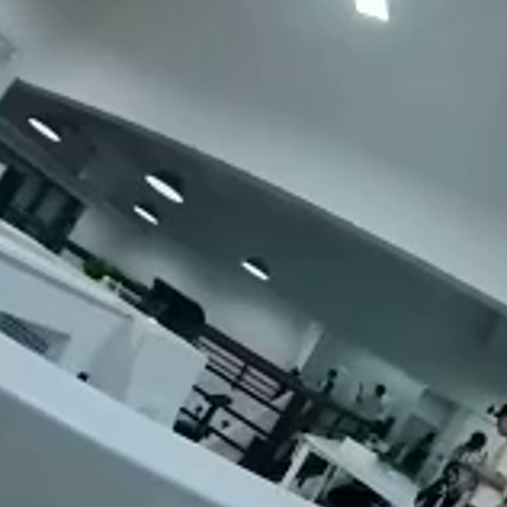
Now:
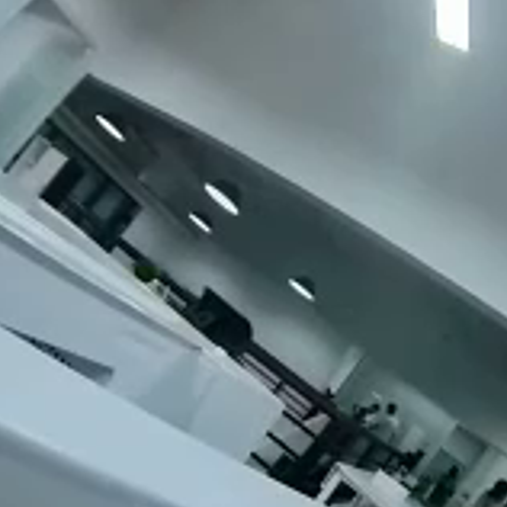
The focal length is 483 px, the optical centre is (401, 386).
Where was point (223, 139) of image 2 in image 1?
[160, 130]
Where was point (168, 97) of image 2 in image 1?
[100, 94]
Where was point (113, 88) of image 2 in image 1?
[44, 90]
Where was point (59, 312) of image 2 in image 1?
[25, 298]
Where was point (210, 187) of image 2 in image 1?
[152, 179]
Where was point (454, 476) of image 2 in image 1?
[430, 440]
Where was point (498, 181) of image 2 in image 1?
[435, 145]
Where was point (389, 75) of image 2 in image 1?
[318, 50]
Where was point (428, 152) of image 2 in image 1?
[363, 123]
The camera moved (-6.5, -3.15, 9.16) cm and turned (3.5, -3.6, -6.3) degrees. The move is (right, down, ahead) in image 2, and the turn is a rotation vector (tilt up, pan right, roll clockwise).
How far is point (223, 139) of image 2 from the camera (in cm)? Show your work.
Match in image 1: (160, 130)
Lens distortion: too large to triangulate
Depth by eye ≈ 365.0 cm
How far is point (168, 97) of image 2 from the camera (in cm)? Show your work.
Match in image 1: (100, 94)
Lens distortion: too large to triangulate
Depth by eye ≈ 380.5 cm
